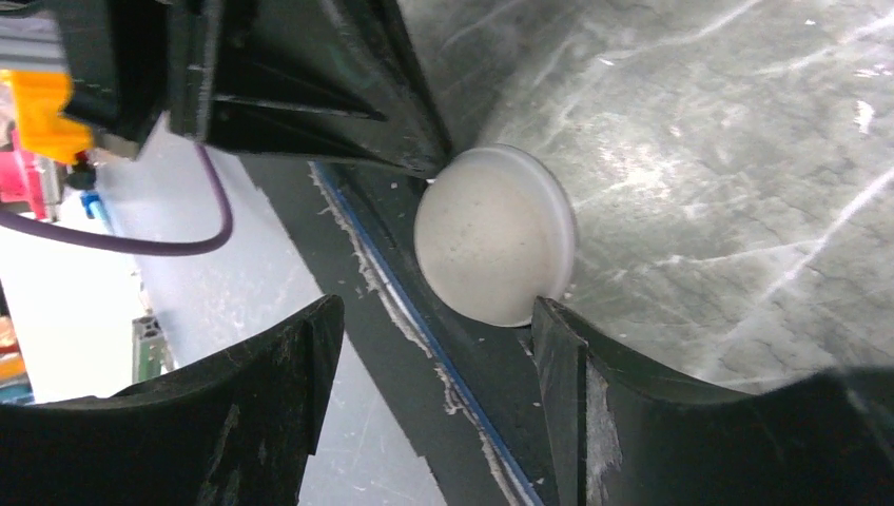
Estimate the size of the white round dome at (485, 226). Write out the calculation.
True span ~ 5.8 cm
Edge pixels: (437, 178), (558, 299)
Span in pixels = sqrt((558 - 437)**2 + (299 - 178)**2) = 171 px
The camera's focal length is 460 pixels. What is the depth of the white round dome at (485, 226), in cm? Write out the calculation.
Distance from the camera = focal length * true span / span in pixels = 460 * 5.8 / 171 = 15.6 cm
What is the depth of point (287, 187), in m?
0.259
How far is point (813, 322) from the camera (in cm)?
10.5
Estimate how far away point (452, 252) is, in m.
0.159
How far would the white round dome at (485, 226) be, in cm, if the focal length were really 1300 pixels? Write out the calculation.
Distance from the camera = focal length * true span / span in pixels = 1300 * 5.8 / 171 = 44.1 cm
